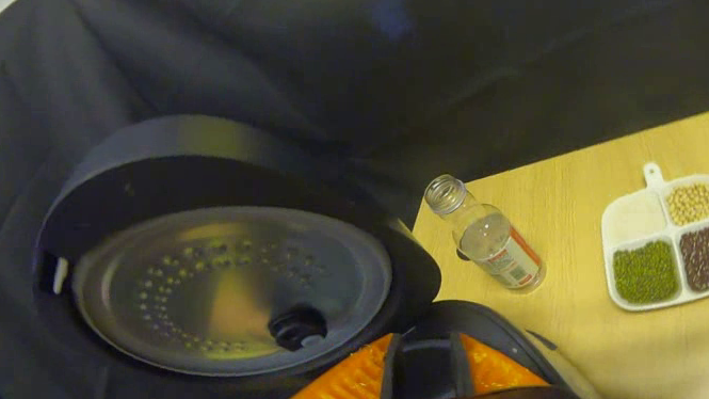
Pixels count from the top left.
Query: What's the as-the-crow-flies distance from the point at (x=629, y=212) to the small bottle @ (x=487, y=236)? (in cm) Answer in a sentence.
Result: I'd say 19.1cm.
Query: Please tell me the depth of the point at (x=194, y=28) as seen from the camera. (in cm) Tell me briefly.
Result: Maybe 54.1cm.
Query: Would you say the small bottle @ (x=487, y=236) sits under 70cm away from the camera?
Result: yes
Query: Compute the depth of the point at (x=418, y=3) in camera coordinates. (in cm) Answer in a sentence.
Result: Its depth is about 39.6cm.
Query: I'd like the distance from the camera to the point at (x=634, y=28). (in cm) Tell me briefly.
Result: Approximately 27.7cm.
